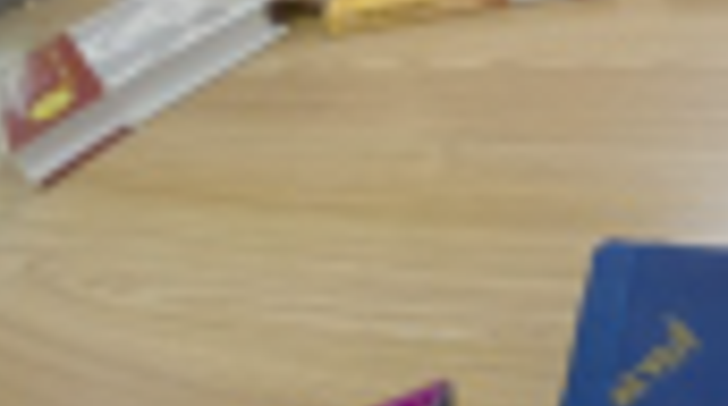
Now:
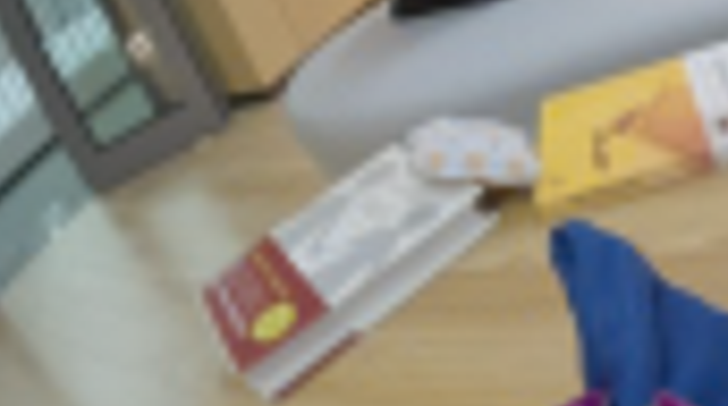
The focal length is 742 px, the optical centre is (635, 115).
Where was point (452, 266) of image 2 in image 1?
[233, 70]
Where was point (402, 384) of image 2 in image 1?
[160, 174]
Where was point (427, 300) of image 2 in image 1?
[201, 99]
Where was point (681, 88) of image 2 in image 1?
out of view
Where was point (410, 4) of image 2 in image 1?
out of view
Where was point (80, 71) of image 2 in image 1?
out of view
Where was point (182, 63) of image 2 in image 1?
out of view
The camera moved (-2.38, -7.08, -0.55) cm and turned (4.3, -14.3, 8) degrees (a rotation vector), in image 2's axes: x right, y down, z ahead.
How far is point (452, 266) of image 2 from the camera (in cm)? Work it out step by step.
Match in image 1: (233, 70)
Lens distortion: too large to triangulate
Depth ≈ 50.7 cm
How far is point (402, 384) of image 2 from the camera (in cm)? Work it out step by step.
Match in image 1: (160, 174)
Lens distortion: too large to triangulate
Depth ≈ 41.7 cm
